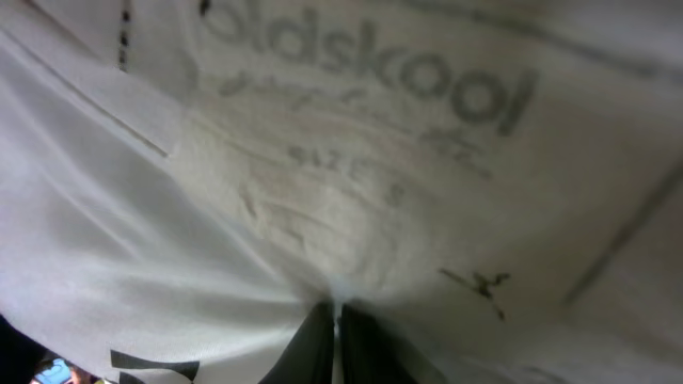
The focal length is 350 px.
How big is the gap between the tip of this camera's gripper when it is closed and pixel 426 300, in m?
0.03

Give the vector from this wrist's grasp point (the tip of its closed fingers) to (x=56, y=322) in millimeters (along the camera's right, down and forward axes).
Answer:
(-137, 29, 71)

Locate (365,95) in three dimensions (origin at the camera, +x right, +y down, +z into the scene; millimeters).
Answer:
(5, -19, 70)

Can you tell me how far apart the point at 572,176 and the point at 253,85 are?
0.07 m

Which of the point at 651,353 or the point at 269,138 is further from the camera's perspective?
the point at 269,138

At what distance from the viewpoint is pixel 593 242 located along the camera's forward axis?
0.199ft

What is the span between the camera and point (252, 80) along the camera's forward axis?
3.27 inches

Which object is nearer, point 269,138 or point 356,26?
point 356,26

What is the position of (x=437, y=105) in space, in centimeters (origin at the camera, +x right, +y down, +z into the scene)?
(1.8, -1.6, 6.3)

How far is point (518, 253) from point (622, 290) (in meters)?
0.02

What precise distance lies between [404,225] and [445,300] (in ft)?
0.07

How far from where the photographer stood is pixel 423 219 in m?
0.07

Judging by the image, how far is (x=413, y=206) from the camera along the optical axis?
2.96 inches

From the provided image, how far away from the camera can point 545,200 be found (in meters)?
0.06

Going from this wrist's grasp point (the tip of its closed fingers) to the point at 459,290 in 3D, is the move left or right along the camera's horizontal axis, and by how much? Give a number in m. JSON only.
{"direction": "right", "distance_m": 0.028}

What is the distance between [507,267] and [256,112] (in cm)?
6.7

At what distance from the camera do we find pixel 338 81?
7.2 cm

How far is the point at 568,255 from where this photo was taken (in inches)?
2.53

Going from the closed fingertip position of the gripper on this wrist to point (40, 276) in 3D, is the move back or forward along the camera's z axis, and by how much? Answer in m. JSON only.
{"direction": "forward", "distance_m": 0.064}

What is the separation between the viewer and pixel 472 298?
79 millimetres

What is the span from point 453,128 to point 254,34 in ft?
0.16

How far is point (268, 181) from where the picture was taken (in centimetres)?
9.1

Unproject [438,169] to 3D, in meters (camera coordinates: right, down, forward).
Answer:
(0.020, -0.004, 0.068)

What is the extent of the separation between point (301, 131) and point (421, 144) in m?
0.03
